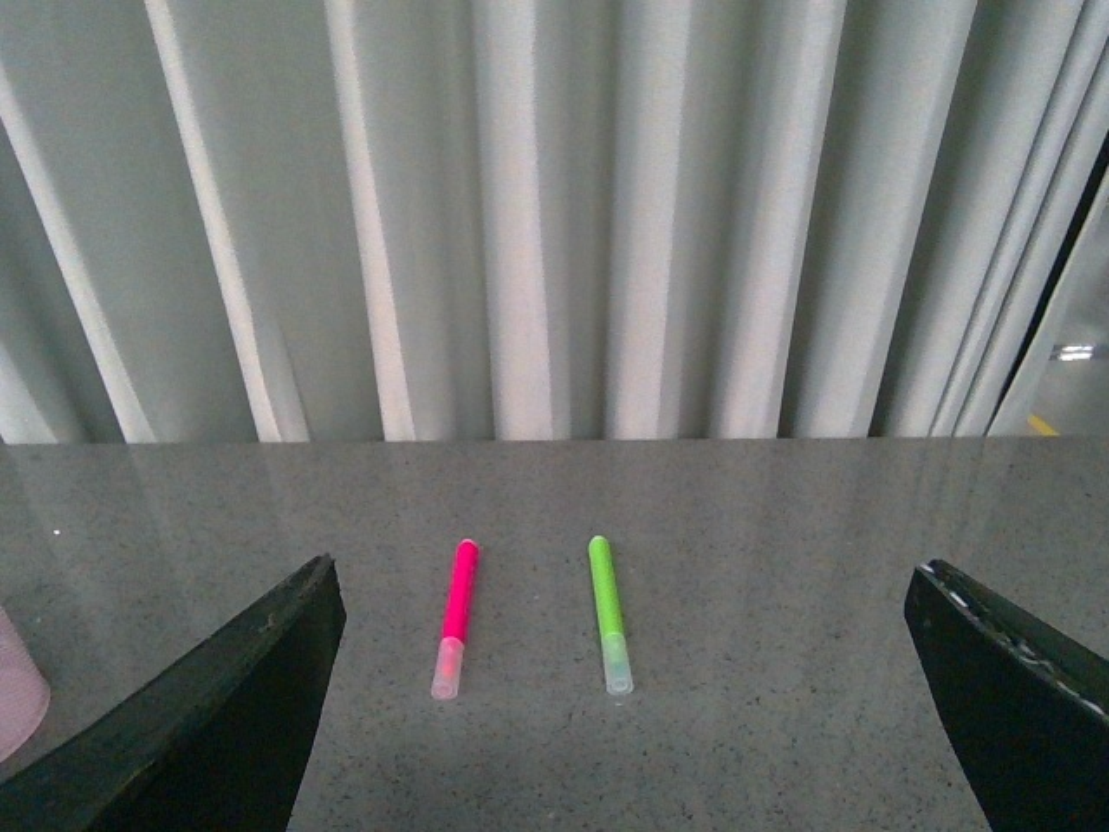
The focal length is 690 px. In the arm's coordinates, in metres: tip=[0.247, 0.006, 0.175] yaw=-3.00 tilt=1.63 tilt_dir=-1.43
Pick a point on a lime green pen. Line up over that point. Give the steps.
Lime green pen: pixel (610, 623)
Spot straight below the gripper: below the image
Offset right in the image ≈ 0.020 m
Offset up in the image ≈ 0.261 m
Image right, in the arm's axes = (cos(yaw), sin(yaw)) = (cos(-3.00), sin(-3.00)) = (-0.990, -0.141)
Image up, in the arm's axes = (-sin(yaw), cos(yaw)) = (0.141, -0.990)
Move = offset right * image right + offset up * image up = 0.020 * (-0.990, -0.141) + 0.261 * (0.141, -0.990) = (0.017, -0.261) m
Goal = tip + move = (0.247, 0.006) + (0.017, -0.261) = (0.264, -0.255) m
Length of the move = sqrt(0.017^2 + (-0.261)^2) = 0.262 m
Lined up before moving (within 0.02 m)? 0.262 >= 0.02, so no
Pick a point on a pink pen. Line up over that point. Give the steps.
Pink pen: pixel (456, 619)
Spot straight below the gripper: below the image
Offset right in the image ≈ -0.079 m
Offset up in the image ≈ 0.265 m
Image right, in the arm's axes = (cos(yaw), sin(yaw)) = (cos(-3.00), sin(-3.00)) = (-0.990, -0.141)
Image up, in the arm's axes = (-sin(yaw), cos(yaw)) = (0.141, -0.990)
Move = offset right * image right + offset up * image up = -0.079 * (-0.990, -0.141) + 0.265 * (0.141, -0.990) = (0.116, -0.251) m
Goal = tip + move = (0.247, 0.006) + (0.116, -0.251) = (0.363, -0.245) m
Length of the move = sqrt(0.116^2 + (-0.251)^2) = 0.277 m
Lined up before moving (within 0.02 m)? 0.277 >= 0.02, so no
